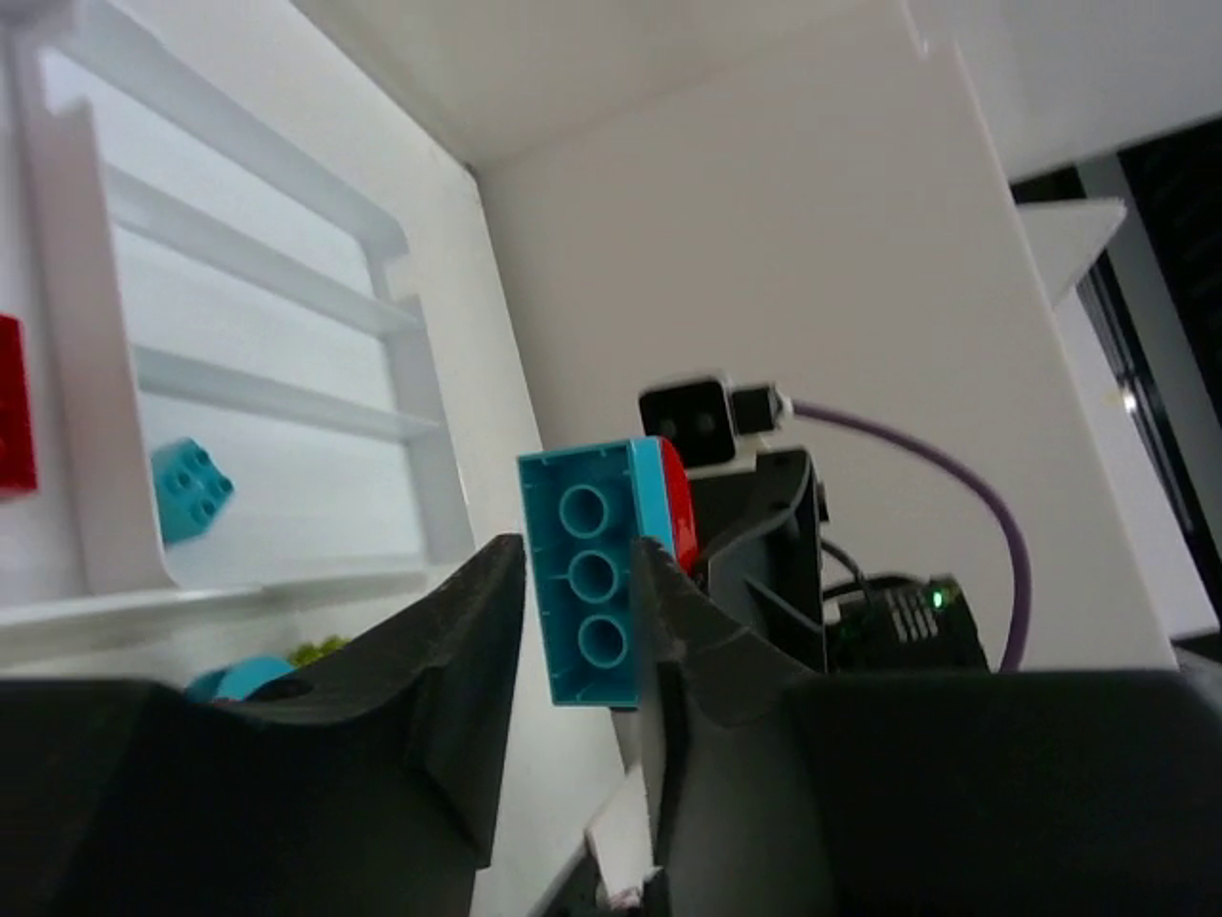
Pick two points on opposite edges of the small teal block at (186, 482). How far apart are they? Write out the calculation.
Physical span ≈ 3.9 cm
Opposite edges: (171, 444), (205, 531)
Span in pixels = √((205 − 171)² + (531 − 444)²) = 93 px
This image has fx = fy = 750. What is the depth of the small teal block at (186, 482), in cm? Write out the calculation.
Distance = focal length × physical span ÷ span in pixels = 750 × 3.9 ÷ 93 = 31.5 cm
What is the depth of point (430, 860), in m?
0.072
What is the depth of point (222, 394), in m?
0.364
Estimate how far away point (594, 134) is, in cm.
87.7
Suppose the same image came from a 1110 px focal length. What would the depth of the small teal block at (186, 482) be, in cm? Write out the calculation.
Distance = focal length × physical span ÷ span in pixels = 1110 × 3.9 ÷ 93 = 46.5 cm
